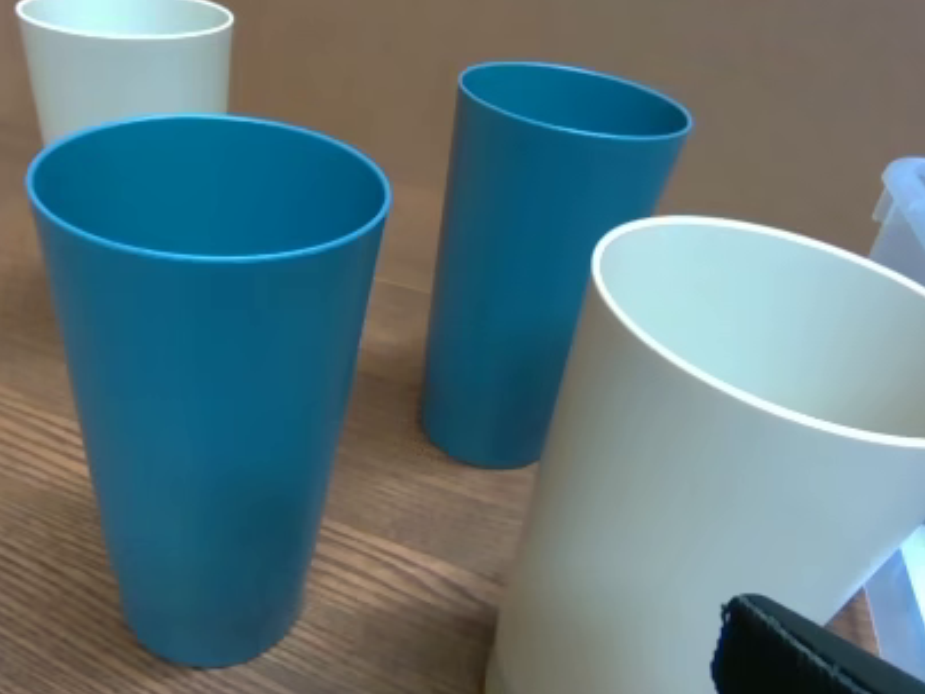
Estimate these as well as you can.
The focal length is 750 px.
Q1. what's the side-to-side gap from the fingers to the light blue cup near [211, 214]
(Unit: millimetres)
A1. left by 47 millimetres

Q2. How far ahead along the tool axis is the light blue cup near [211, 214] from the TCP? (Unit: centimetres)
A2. 16.1 centimetres

